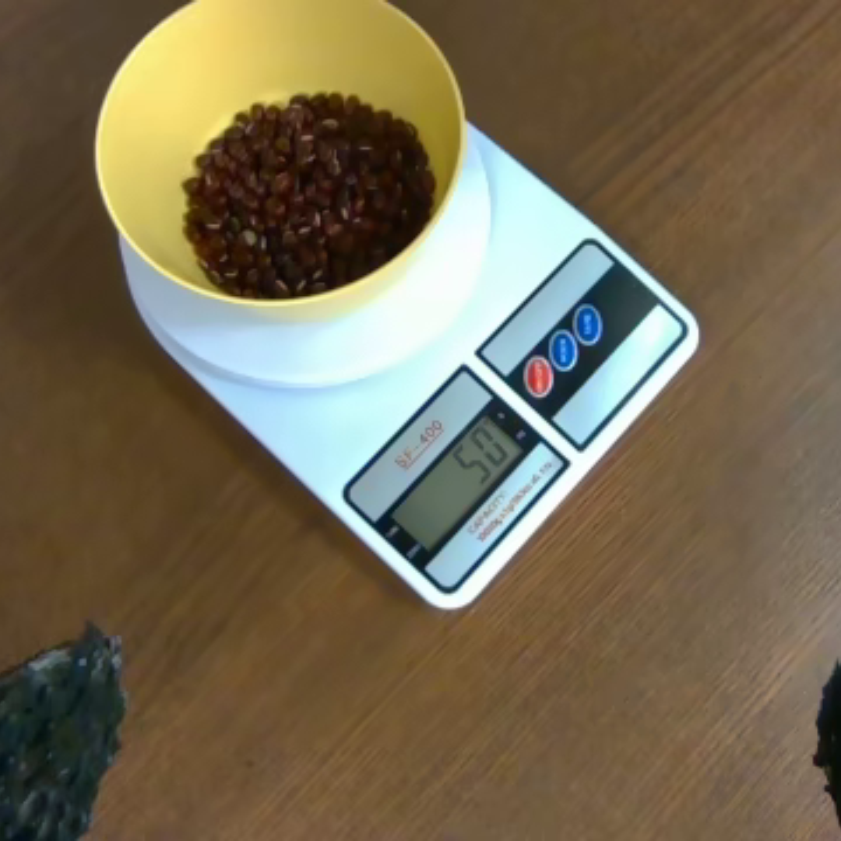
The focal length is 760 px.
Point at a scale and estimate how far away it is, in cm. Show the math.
Position in the image: (442, 405)
Edges: (271, 450), (528, 173)
Size in the image = √((528 − 271)² + (450 − 173)²) = 378 px
Real size ≈ 15.1 cm
Depth = focal length × real size ÷ size in the image = 760 × 15.1 ÷ 378 = 30.4 cm
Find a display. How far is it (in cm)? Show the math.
Position in the image: (484, 454)
Edges: (410, 534), (503, 432)
Size in the image = √((503 − 410)² + (534 − 432)²) = 138 px
Real size ≈ 5.1 cm
Depth = focal length × real size ÷ size in the image = 760 × 5.1 ÷ 138 = 28.1 cm
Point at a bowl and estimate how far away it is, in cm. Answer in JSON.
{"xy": [234, 54], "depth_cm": 27.4}
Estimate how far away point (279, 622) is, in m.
0.290
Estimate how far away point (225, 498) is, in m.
0.301
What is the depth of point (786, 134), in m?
0.342
